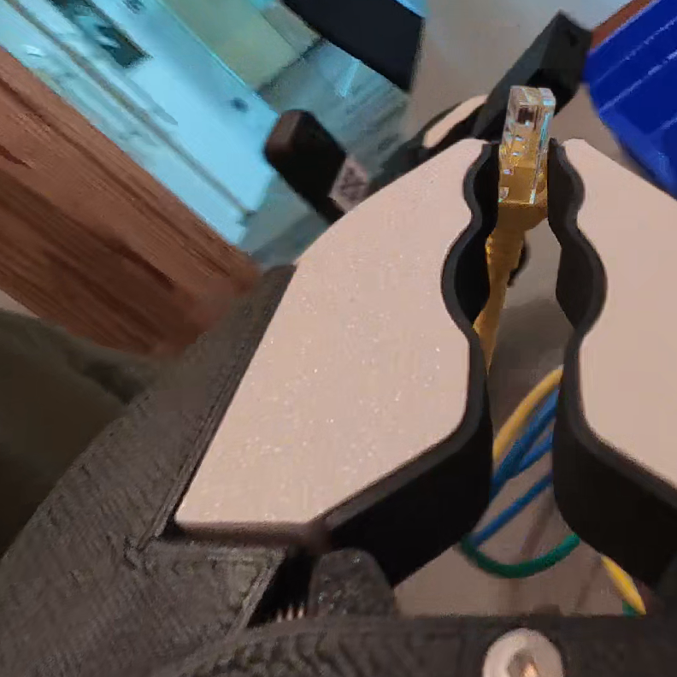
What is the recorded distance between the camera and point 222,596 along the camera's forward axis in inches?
2.70

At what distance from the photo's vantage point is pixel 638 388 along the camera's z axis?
0.242 feet

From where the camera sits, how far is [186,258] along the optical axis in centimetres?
106.4

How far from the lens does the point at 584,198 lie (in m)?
0.101

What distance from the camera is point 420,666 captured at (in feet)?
0.186

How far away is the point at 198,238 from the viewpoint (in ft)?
3.615

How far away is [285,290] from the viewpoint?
9.6cm

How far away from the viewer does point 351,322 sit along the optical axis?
0.090 meters

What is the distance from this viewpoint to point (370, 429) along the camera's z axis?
7.7 centimetres
